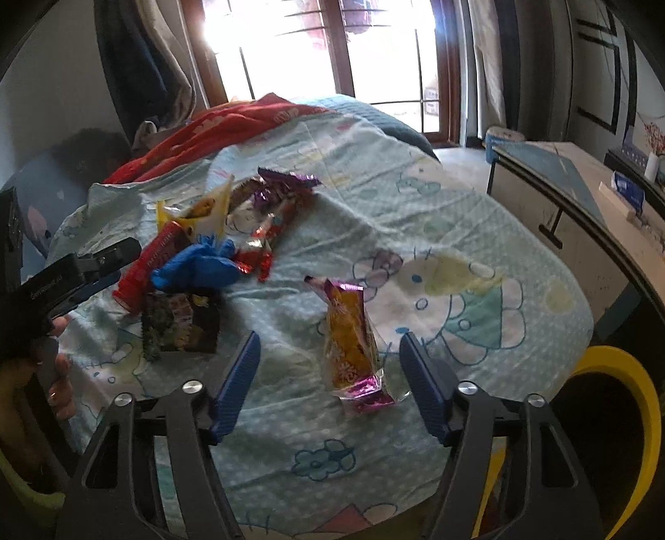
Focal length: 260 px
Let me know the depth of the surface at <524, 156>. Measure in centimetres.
59.3cm
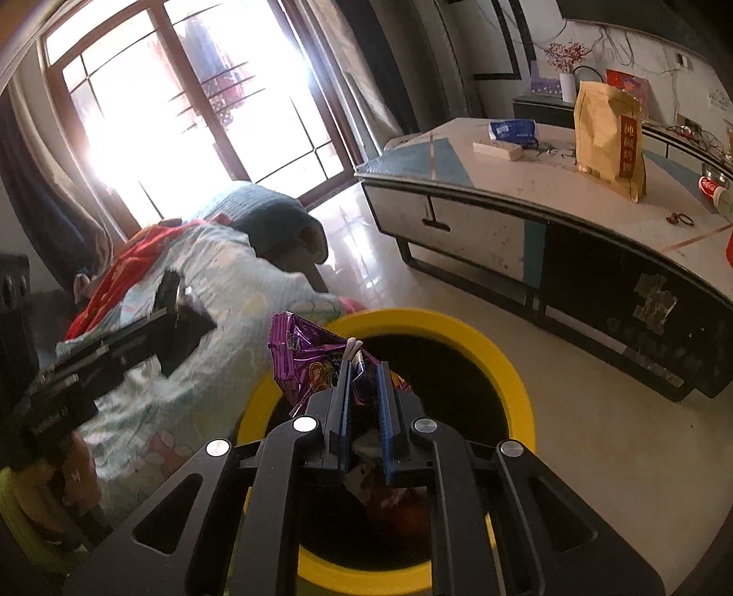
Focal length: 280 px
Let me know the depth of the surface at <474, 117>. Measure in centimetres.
177.8cm
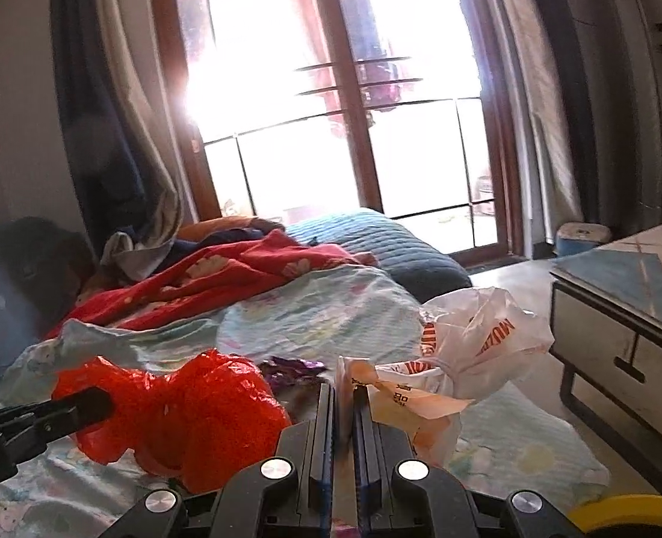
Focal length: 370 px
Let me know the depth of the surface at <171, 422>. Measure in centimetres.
15.4cm
